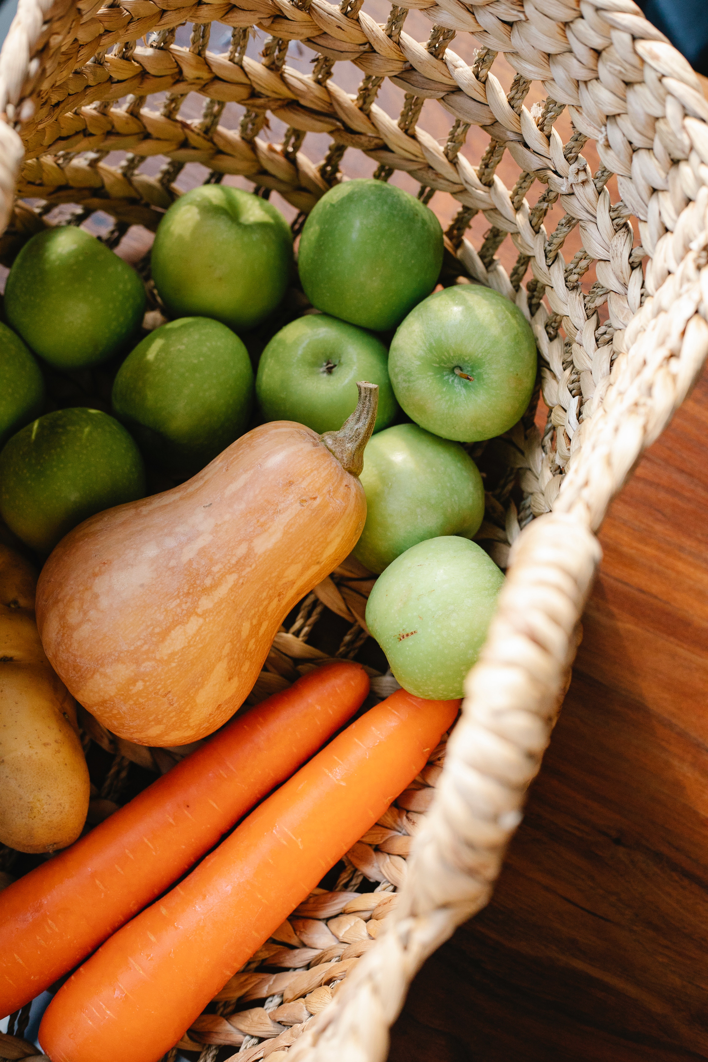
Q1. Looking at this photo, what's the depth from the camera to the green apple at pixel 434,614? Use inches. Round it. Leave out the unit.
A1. 15

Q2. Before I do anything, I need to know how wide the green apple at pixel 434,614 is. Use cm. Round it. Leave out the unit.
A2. 8

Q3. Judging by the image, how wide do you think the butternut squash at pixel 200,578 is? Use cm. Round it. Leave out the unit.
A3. 9

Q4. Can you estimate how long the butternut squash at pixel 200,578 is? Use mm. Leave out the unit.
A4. 189

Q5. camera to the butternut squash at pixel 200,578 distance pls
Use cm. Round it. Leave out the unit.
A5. 38

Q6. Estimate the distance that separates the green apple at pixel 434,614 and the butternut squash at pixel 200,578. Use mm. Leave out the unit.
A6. 108

